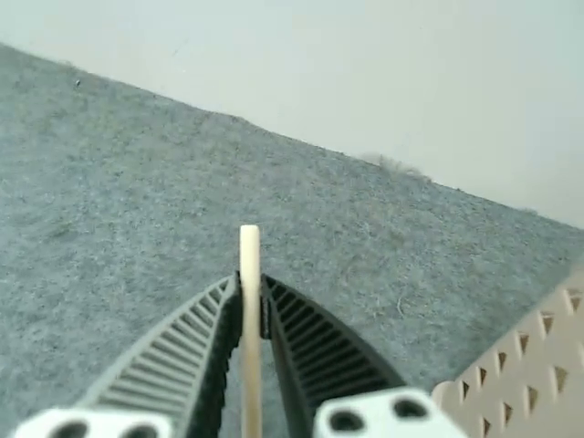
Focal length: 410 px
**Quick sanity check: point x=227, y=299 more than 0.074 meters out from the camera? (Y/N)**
Y

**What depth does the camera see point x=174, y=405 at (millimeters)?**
78 millimeters

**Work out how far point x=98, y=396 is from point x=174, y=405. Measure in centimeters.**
1.5 centimeters

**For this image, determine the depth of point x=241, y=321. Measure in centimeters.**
12.6 centimeters

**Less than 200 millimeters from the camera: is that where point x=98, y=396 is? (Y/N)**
Y

